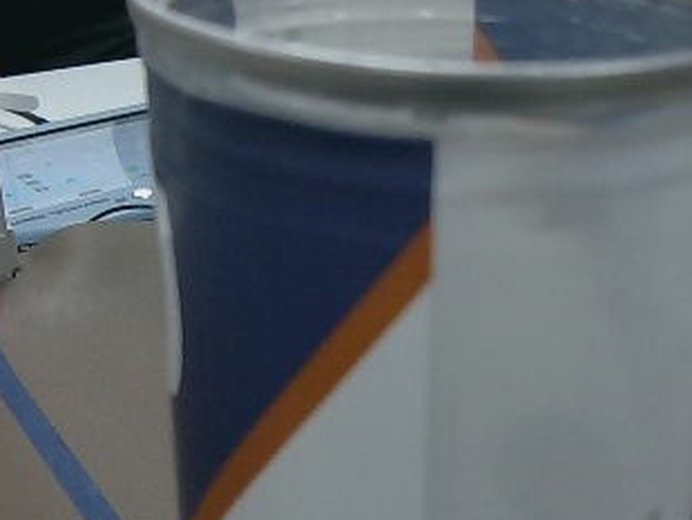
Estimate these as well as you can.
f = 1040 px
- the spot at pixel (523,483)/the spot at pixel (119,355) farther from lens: spot at pixel (119,355)
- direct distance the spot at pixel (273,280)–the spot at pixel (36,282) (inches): 16.9
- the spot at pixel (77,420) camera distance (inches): 16.1
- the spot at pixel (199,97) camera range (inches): 4.1
